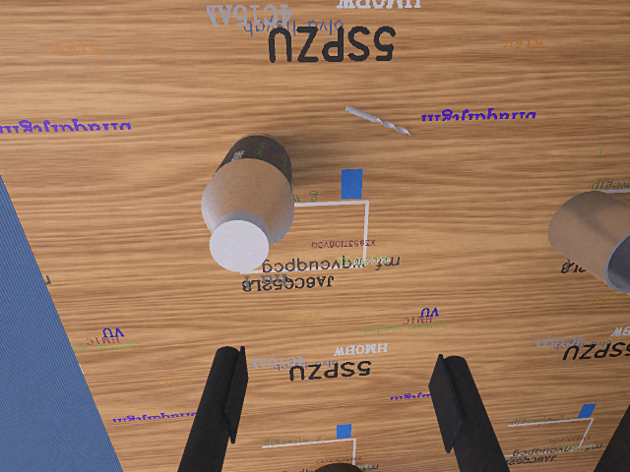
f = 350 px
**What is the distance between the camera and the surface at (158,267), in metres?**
The surface at (158,267) is at a depth of 0.371 metres.

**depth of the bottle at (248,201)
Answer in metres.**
The range from the camera to the bottle at (248,201) is 0.196 metres.

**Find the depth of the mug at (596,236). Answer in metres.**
In this image, the depth of the mug at (596,236) is roughly 0.331 metres.

